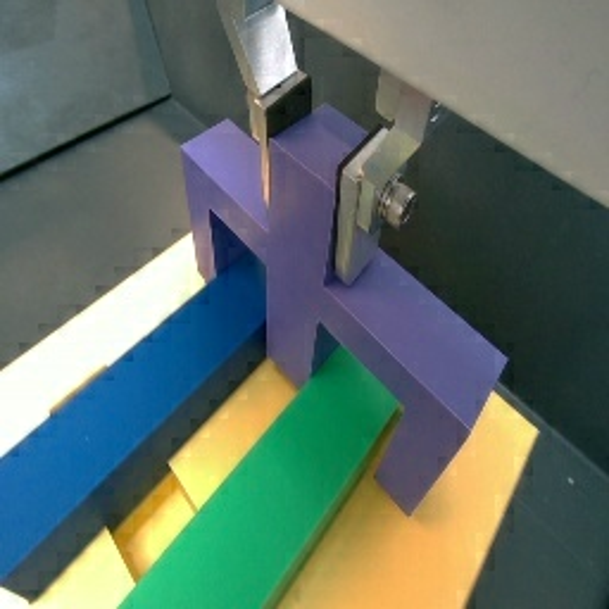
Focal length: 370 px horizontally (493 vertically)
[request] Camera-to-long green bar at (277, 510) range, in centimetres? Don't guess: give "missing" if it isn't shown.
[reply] Around 15.0 centimetres.
